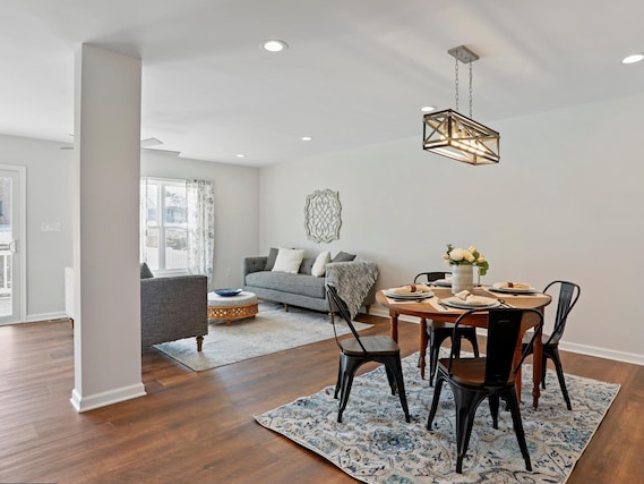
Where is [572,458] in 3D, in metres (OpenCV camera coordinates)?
(1.35, 1.17, 2.11)

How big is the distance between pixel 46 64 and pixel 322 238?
4418 millimetres

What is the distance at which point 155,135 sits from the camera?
534 cm

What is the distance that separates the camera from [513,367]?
229 centimetres

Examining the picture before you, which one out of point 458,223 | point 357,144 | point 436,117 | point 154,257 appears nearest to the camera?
point 436,117

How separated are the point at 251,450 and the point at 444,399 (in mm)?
1420

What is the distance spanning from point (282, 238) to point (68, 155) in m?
3.61

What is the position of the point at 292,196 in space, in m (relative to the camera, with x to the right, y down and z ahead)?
(-0.54, -0.84, 7.30)

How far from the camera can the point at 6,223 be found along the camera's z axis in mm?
5319

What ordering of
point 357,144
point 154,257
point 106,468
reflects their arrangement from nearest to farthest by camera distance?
point 106,468
point 357,144
point 154,257

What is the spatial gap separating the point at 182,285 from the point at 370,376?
6.46 feet

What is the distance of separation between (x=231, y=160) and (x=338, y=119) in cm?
326

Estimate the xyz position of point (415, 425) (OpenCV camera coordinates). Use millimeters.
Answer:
(589, 1146, 2464)

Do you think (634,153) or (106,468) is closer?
(106,468)

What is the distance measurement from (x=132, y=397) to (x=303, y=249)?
429 cm

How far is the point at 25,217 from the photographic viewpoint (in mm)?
5396

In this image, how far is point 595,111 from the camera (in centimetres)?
383

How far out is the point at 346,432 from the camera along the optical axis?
240 centimetres

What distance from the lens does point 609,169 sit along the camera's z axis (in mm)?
3772

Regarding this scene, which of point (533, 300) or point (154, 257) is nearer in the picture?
point (533, 300)

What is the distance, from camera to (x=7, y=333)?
4.81 metres

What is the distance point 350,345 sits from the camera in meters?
2.69

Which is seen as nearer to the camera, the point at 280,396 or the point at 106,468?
the point at 106,468
